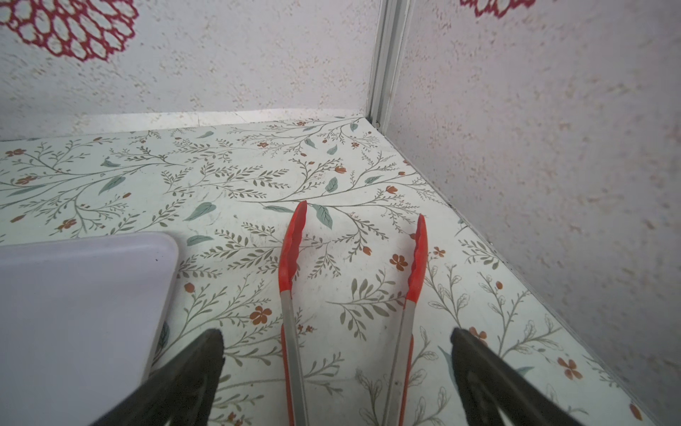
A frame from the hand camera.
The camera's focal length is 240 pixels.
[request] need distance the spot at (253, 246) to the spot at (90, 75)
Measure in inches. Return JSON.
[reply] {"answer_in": 14.6}
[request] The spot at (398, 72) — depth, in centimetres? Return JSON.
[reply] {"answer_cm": 44.3}
